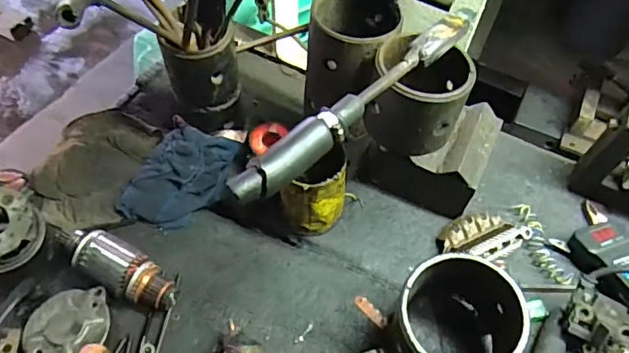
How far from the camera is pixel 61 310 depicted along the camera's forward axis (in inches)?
19.98

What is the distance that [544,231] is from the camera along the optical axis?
2.013ft

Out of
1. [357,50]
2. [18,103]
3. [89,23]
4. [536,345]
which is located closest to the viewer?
[357,50]

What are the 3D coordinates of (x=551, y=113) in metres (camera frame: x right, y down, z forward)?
(0.437, -0.116, 0.933)

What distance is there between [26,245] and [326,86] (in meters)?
0.33

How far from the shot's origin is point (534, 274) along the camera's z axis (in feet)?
1.92

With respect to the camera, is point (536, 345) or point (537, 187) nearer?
point (536, 345)

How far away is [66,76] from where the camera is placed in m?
2.23

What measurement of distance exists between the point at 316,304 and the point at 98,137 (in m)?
0.35

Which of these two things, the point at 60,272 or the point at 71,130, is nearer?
the point at 60,272

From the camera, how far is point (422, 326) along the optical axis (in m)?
0.55

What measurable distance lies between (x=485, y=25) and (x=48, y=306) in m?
0.94

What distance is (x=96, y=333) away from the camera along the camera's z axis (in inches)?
19.55

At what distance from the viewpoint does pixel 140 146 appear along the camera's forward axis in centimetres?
65.0

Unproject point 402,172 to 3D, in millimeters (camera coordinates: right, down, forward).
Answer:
(106, -4, 606)

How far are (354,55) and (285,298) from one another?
0.27m

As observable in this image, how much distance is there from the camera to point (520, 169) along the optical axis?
2.176 feet

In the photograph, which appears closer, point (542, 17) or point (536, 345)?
point (536, 345)

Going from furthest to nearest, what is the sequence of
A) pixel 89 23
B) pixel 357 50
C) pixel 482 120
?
pixel 89 23 → pixel 482 120 → pixel 357 50

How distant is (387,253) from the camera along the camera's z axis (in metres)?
0.59

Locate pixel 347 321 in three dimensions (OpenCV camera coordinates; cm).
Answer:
(3.6, 15.7, 54.9)

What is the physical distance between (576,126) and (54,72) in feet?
6.87

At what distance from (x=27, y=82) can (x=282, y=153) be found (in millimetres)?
2169
